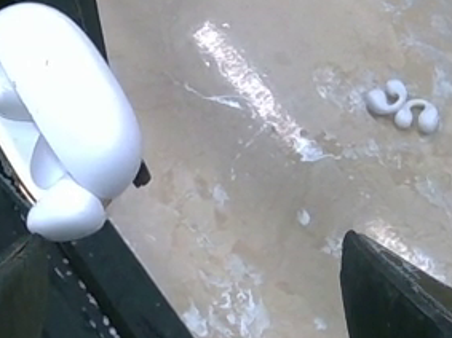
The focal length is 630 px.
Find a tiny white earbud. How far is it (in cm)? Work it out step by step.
Position in the image: (387, 101)
Opposite edges: (370, 109), (404, 89)
Size in pixels = sqrt((404 - 370)^2 + (109 - 89)^2) = 39 px
Physical size ≈ 2.7 cm
Distance from the camera = focal length * physical size / size in pixels = 630 * 2.7 / 39 = 43.6 cm
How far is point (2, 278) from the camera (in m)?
0.11
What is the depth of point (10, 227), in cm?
45.9
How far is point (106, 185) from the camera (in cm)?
14.3
